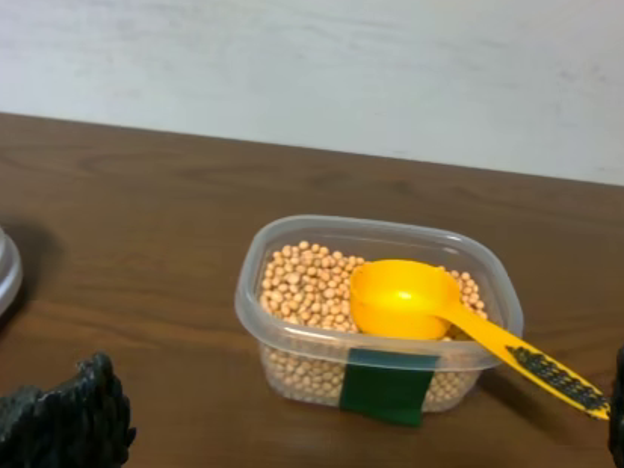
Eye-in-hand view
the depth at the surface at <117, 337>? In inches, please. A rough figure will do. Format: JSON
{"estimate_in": 13}
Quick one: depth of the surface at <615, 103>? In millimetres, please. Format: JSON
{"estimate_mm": 557}
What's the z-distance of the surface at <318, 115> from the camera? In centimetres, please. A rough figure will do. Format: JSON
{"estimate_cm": 59}
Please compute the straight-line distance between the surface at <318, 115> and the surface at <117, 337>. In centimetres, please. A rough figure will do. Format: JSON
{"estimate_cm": 36}
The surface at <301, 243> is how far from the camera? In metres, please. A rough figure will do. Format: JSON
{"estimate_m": 0.32}
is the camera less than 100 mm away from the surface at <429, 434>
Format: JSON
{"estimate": false}
